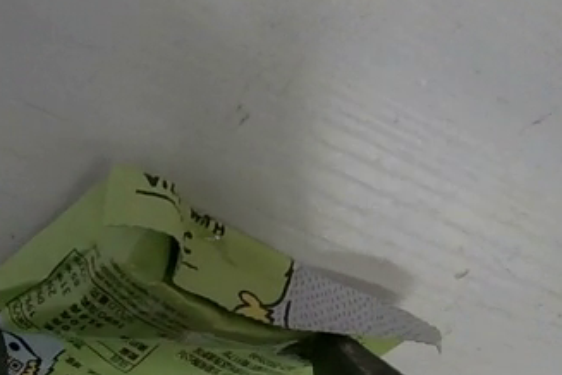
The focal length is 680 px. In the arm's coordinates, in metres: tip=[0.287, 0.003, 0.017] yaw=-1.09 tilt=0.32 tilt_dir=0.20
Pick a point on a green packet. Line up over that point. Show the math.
Green packet: pixel (150, 322)
Going straight down, the gripper lands at: (157, 345)
Gap right in the picture ≈ -0.002 m
Gap up in the picture ≈ 0.012 m
Picture right, in the arm's axes = (cos(yaw), sin(yaw)) = (cos(-1.09), sin(-1.09)) = (0.462, -0.887)
Picture up, in the arm's axes = (-sin(yaw), cos(yaw)) = (0.887, 0.462)
Move = gap right · picture right + gap up · picture up = -0.002 · (0.462, -0.887) + 0.012 · (0.887, 0.462) = (0.010, 0.007) m
Goal = tip + move = (0.287, 0.003) + (0.010, 0.007) = (0.297, 0.010) m
Length of the move = √(0.010² + 0.007²) = 0.012 m
Already lined up (within 0.02 m)? 0.012 < 0.02, so yes
